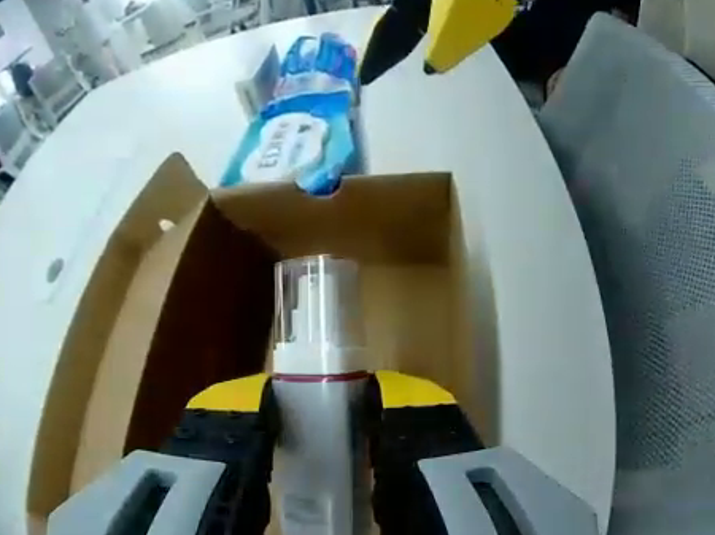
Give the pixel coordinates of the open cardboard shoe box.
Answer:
(466,310)

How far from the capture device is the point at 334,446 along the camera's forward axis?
93 mm

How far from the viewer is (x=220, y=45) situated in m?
0.622

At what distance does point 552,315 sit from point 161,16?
4.980 meters

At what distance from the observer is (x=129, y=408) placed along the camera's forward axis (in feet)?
0.423

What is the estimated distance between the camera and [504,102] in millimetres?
338

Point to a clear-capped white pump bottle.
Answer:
(318, 405)

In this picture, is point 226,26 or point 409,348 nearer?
point 409,348

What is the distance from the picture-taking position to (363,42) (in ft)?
1.576

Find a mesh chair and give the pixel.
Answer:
(690,294)

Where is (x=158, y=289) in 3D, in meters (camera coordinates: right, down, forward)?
(-0.119, 0.016, 0.177)

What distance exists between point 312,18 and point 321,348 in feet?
2.540

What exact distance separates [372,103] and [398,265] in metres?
0.229

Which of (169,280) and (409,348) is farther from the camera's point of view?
(409,348)

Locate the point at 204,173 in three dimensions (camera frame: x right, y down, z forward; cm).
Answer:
(-17.9, -10.8, 35.3)

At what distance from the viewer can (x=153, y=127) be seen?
452mm

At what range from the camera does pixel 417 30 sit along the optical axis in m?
0.140

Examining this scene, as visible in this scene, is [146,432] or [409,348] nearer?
[146,432]

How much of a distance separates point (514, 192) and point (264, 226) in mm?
212

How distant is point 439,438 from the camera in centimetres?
7.4
